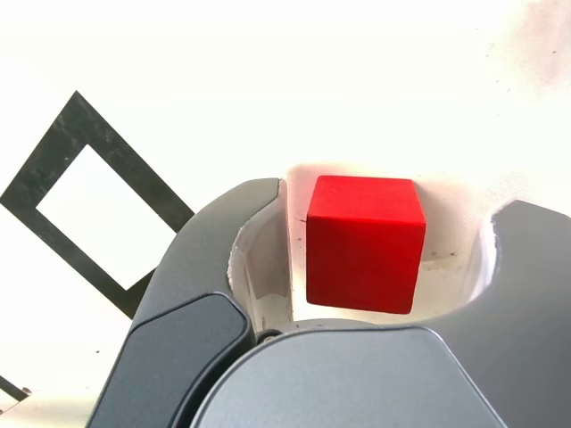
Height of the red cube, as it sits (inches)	1.7
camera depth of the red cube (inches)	4.6
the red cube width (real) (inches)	1.5
